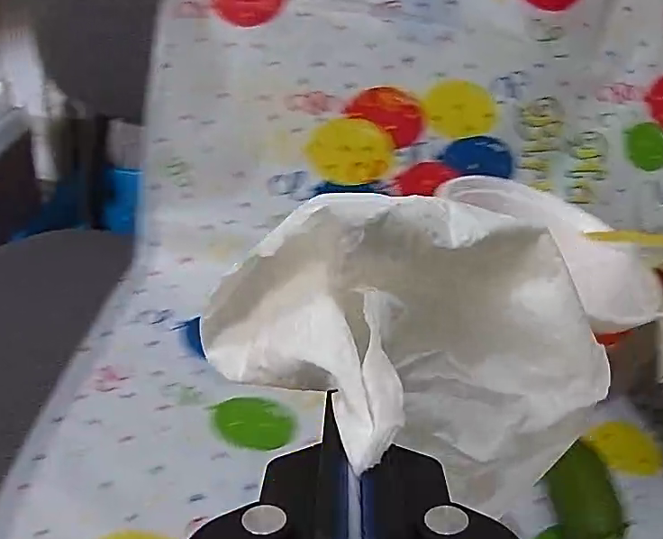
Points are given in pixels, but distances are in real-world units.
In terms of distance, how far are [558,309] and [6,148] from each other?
87.1 cm

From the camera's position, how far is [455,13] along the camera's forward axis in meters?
0.313

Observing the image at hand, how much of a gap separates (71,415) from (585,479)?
257mm

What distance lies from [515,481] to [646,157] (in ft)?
0.987

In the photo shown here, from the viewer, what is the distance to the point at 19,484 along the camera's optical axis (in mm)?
221

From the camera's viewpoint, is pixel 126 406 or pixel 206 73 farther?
pixel 206 73

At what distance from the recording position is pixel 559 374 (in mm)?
136

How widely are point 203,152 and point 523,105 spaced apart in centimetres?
21.3

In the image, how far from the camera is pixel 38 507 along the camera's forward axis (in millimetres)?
214

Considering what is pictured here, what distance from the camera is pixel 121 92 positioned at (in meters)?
0.358

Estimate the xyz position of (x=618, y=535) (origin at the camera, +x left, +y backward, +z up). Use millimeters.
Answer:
(-126, -202, -118)

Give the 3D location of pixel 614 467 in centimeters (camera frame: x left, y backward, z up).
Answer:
(-15.0, -25.5, -10.6)

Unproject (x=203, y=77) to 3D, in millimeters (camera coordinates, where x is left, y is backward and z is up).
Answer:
(85, -345, 126)

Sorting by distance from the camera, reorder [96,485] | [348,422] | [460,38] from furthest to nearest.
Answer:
[460,38], [96,485], [348,422]

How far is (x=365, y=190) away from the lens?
371mm

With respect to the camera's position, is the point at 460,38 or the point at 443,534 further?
the point at 460,38

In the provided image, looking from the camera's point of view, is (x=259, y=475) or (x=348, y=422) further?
(x=259, y=475)

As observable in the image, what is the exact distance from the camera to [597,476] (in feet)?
0.742

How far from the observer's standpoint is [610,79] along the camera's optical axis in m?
0.325

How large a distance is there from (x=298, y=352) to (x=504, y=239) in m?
0.056

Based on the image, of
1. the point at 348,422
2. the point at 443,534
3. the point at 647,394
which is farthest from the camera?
the point at 647,394

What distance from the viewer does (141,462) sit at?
247mm

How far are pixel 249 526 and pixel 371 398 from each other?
36mm
